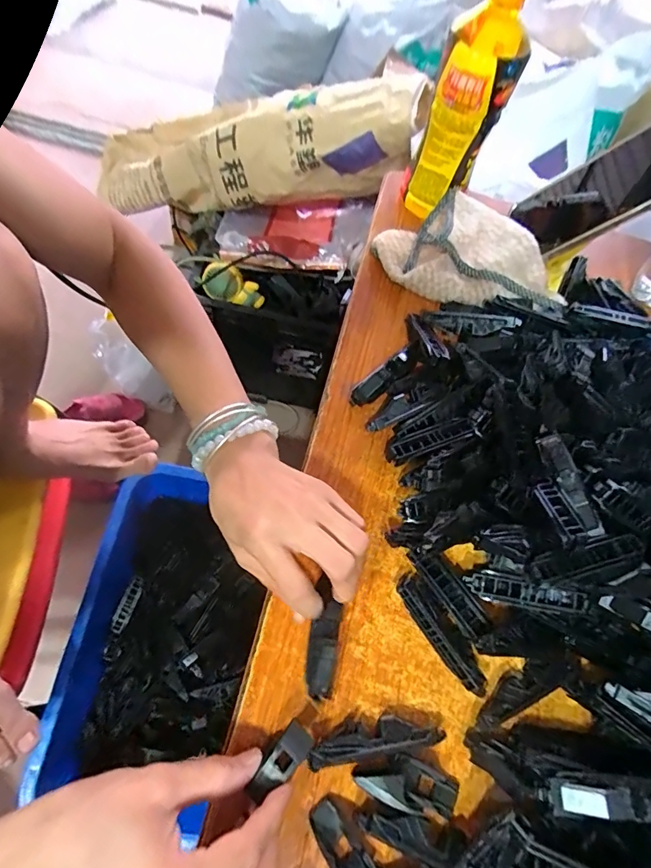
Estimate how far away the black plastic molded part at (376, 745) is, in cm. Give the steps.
Edge pixels: (307, 758), (444, 731)
True size ≈ 8.1 cm
Size in the image = √((444 − 307)² + (758 − 731)²) = 140 px
Focal length ≈ 440 px
Distance = focal length × true size ÷ size in the image = 440 × 8.1 ÷ 140 = 25.5 cm
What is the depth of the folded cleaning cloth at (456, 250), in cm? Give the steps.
Edge pixels: (393, 229), (559, 311)
True size ≈ 17.8 cm
Size in the image = √((559 − 393)² + (311 − 229)²) = 185 px
Distance = focal length × true size ÷ size in the image = 440 × 17.8 ÷ 185 = 42.3 cm
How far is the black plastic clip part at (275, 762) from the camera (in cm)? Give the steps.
Edge pixels: (306, 729), (249, 800)
True size ≈ 5.0 cm
Size in the image = √((306 − 249)² + (800 − 729)²) = 91 px
Distance = focal length × true size ÷ size in the image = 440 × 5.0 ÷ 91 = 24.2 cm
